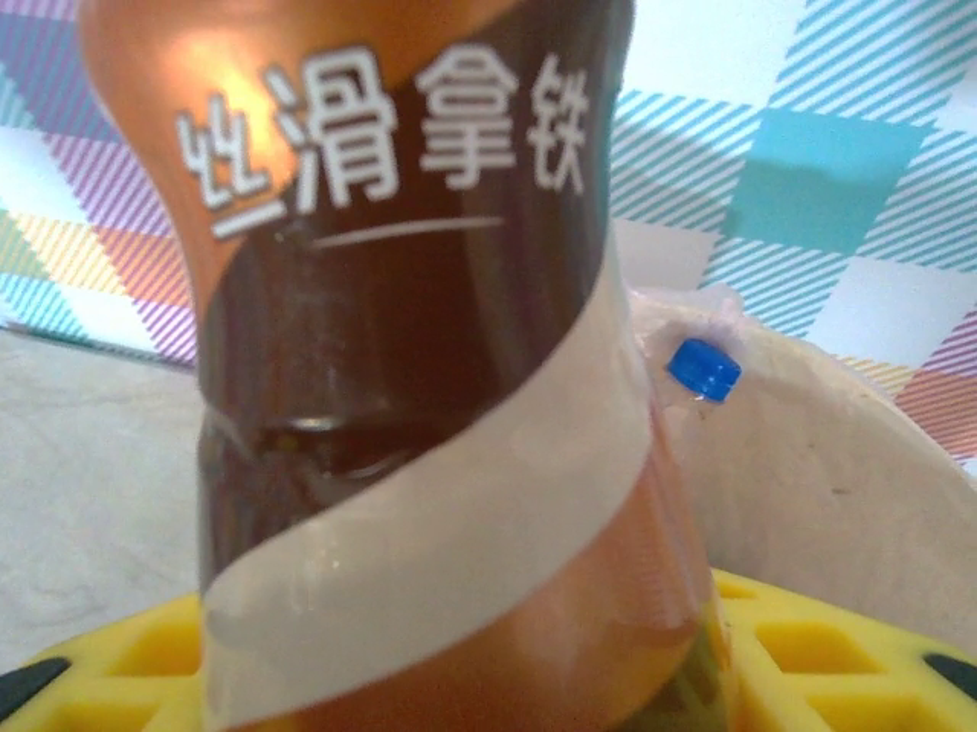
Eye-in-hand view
I'm trying to figure out the layout here. Is the brown bottle near column 412, row 380 on the left or the right of the blue cap near column 706, row 368 in the photo?
Left
Taking the brown bottle near column 412, row 380 as the reference, is the blue cap near column 706, row 368 farther or closer from the camera's point of view?
Farther
Is the blue cap near column 706, row 368 wider than what fits between fingers that open to 6 centimeters?
Nope
